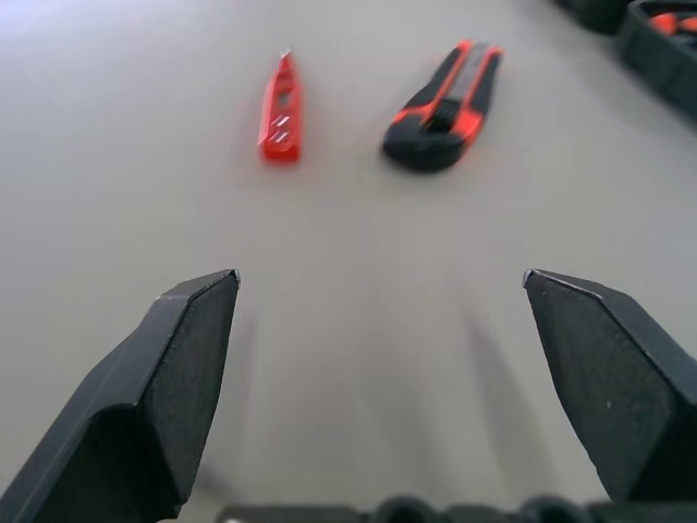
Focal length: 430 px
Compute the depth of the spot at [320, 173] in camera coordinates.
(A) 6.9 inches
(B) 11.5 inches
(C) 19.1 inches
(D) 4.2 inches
(A) 6.9 inches
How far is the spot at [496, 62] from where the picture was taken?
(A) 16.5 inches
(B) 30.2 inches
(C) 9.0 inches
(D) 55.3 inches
(C) 9.0 inches
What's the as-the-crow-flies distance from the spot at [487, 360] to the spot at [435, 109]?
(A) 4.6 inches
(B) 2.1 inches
(A) 4.6 inches
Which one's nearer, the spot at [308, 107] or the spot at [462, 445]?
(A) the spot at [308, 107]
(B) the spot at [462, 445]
(B) the spot at [462, 445]
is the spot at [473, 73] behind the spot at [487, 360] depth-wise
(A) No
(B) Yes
(B) Yes
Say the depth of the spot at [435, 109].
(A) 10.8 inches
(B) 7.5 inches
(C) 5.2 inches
(B) 7.5 inches
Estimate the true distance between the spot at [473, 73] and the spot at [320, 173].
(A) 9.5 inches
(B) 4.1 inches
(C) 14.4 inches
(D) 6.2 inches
(B) 4.1 inches
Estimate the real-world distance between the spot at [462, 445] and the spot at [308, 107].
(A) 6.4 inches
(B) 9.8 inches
(A) 6.4 inches
